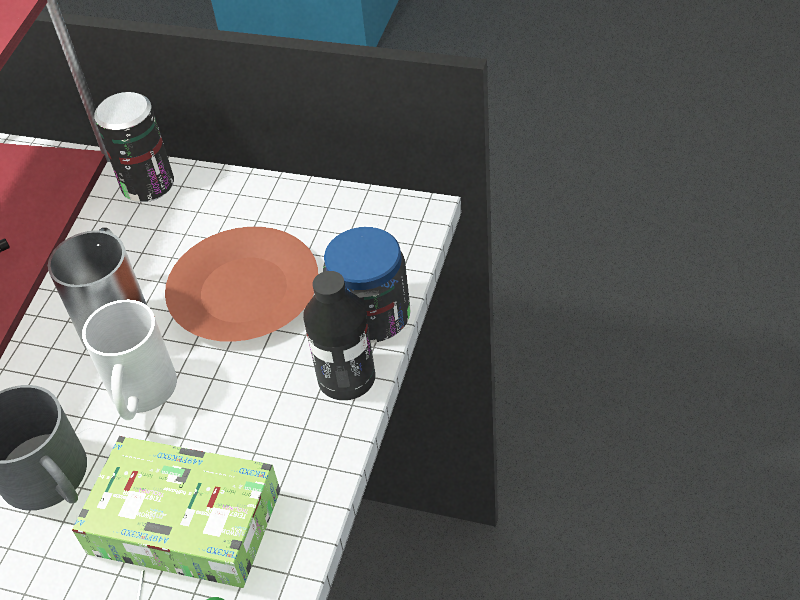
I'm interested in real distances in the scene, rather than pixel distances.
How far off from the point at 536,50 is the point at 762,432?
1.308m

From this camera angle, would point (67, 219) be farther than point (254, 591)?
Yes

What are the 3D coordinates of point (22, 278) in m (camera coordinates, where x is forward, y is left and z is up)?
(1.251, 0.429, 0.024)

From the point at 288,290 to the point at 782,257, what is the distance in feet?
5.098

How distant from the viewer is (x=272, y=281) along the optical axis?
4.032 feet

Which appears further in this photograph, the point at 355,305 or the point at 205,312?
the point at 205,312

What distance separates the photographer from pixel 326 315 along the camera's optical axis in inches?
40.77

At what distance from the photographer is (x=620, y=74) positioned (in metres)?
2.893

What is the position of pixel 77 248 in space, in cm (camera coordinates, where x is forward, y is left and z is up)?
(115.3, 33.8, 5.4)

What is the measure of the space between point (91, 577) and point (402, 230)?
1.681 ft

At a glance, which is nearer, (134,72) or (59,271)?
(59,271)

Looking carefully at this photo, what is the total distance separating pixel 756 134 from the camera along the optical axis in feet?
8.852

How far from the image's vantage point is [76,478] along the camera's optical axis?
1.069 metres

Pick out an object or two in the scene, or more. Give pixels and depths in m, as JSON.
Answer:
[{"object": "mug", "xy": [45, 464], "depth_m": 1.007}]

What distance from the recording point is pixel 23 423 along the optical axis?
3.588 feet

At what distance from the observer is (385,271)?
3.595 ft

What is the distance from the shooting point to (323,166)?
4.773 ft

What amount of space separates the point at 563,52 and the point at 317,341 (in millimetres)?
2112
